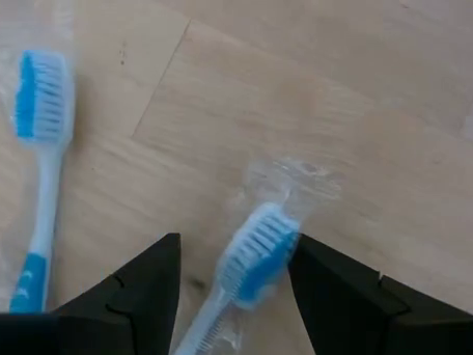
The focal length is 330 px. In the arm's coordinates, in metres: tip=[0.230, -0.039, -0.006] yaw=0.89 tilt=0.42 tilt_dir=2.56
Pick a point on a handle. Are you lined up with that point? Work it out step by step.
Handle: at (28, 300)
Where the gripper would land: (234, 244)
Error right in the image ≈ -0.065 m
Error up in the image ≈ -0.017 m
Image right, in the arm's axes = (cos(yaw), sin(yaw)) = (cos(0.89), sin(0.89)) = (0.629, 0.777)
Image up, in the arm's axes = (-sin(yaw), cos(yaw)) = (-0.777, 0.629)
Move = error right × image right + error up × image up = -0.065 × (0.629, 0.777) + (-0.017) × (-0.777, 0.629) = (-0.028, -0.061) m
Goal = tip + move = (0.230, -0.039) + (-0.028, -0.061) = (0.202, -0.100) m
Distance to move = √((-0.028)² + (-0.061)²) = 0.067 m
Lined up (within 0.02 m)? 0.067 ≥ 0.02, so no
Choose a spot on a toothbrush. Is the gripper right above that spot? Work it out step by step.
Toothbrush: at (47, 94)
Where the gripper would land: (234, 244)
Error right in the image ≈ -0.056 m
Error up in the image ≈ 0.046 m
Image right, in the arm's axes = (cos(yaw), sin(yaw)) = (cos(0.89), sin(0.89)) = (0.629, 0.777)
Image up, in the arm's axes = (-sin(yaw), cos(yaw)) = (-0.777, 0.629)
Move = error right × image right + error up × image up = -0.056 × (0.629, 0.777) + 0.046 × (-0.777, 0.629) = (-0.071, -0.015) m
Goal = tip + move = (0.230, -0.039) + (-0.071, -0.015) = (0.159, -0.054) m
Distance to move = √((-0.071)² + (-0.015)²) = 0.073 m
Lined up (within 0.02 m)? 0.073 ≥ 0.02, so no
